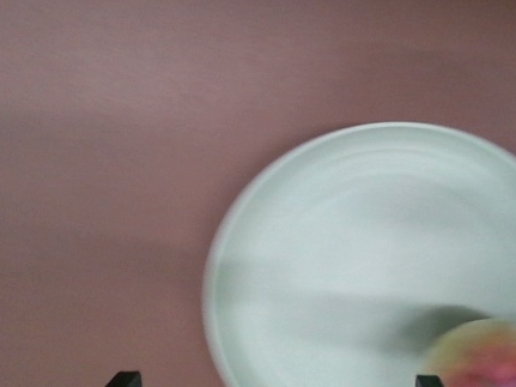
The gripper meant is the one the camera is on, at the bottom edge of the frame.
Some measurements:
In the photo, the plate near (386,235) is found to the right of the gripper.
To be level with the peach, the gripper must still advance 7 cm.
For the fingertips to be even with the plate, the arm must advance 13 cm.
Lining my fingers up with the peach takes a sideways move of 11 cm right.
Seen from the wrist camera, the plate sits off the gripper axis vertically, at 3 cm up.
